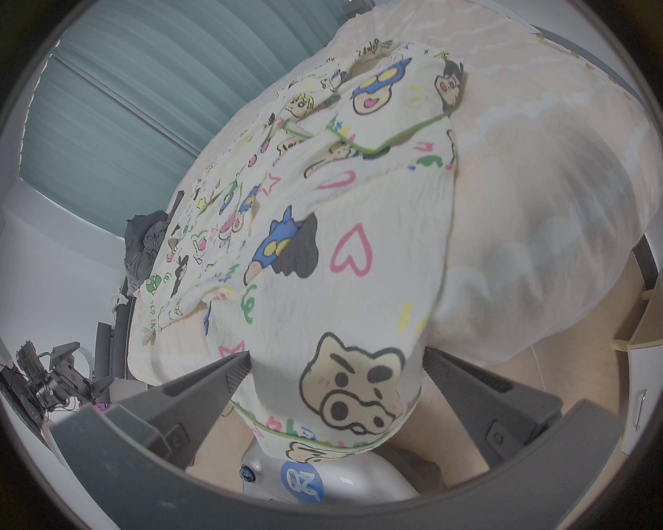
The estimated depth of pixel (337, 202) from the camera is 0.084 metres.
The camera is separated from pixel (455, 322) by 0.066 metres.
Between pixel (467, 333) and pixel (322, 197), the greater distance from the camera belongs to pixel (322, 197).
